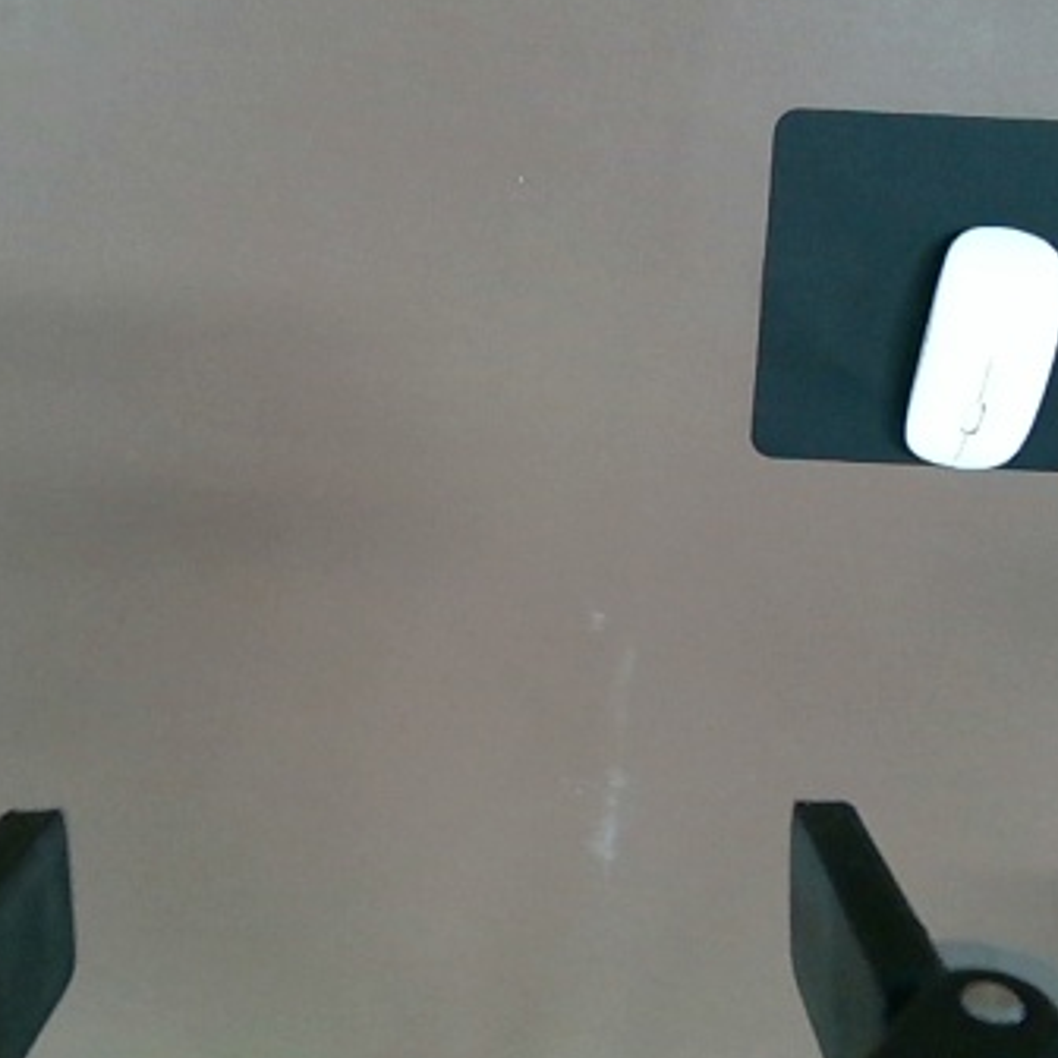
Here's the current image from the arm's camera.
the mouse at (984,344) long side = 110 mm
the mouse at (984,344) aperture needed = 59 mm
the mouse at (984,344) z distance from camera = 546 mm
